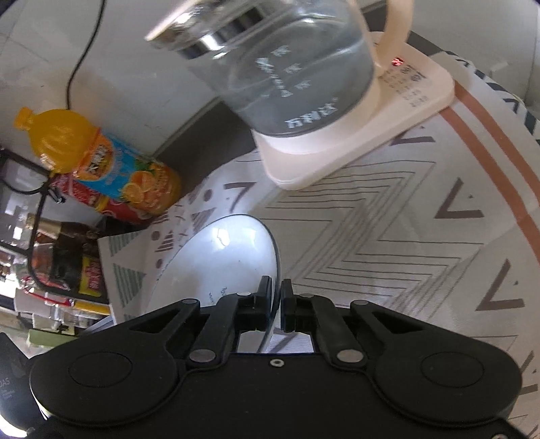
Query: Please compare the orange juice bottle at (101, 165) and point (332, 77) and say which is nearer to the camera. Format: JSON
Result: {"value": "point (332, 77)"}
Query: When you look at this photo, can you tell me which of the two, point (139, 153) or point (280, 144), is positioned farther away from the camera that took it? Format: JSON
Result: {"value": "point (139, 153)"}
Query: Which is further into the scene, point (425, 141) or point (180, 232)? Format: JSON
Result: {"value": "point (180, 232)"}
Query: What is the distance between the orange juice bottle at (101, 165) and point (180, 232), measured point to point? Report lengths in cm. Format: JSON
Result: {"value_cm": 14.6}
